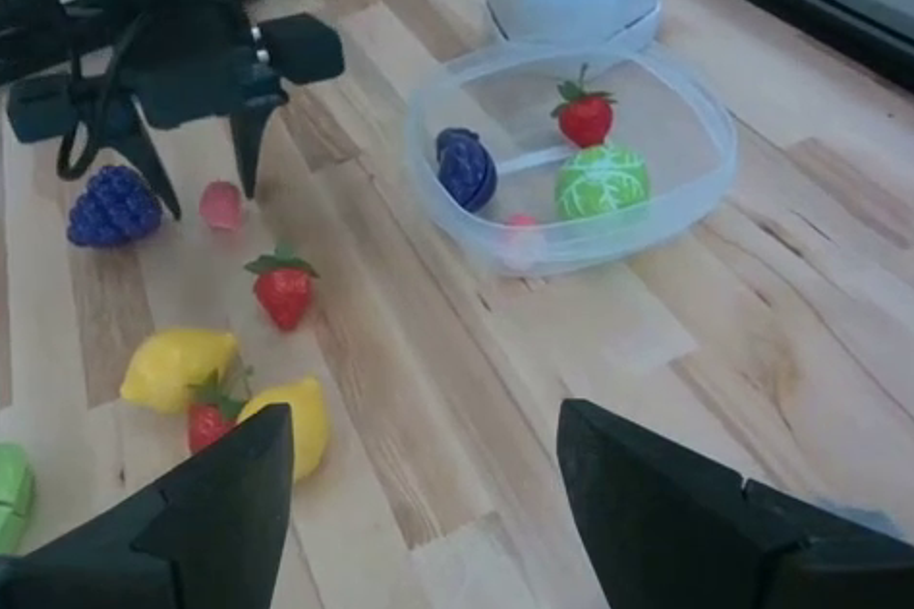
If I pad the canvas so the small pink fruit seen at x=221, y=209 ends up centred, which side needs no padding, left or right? right
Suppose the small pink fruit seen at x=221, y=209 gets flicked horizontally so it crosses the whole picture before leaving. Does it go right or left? right
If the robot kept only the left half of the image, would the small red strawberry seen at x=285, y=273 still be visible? yes
